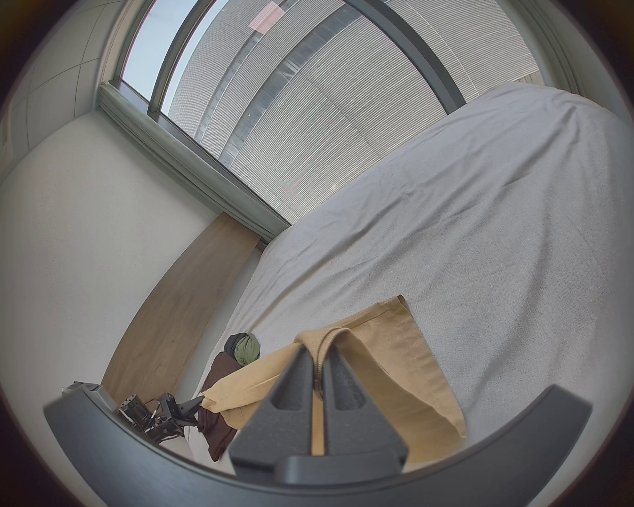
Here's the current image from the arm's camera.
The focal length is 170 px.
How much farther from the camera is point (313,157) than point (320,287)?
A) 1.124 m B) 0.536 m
B

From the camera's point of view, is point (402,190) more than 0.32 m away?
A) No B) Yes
B

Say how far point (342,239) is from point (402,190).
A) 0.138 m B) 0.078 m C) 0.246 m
C

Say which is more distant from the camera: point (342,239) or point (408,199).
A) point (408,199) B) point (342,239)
B

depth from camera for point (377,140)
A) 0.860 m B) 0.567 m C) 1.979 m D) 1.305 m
A

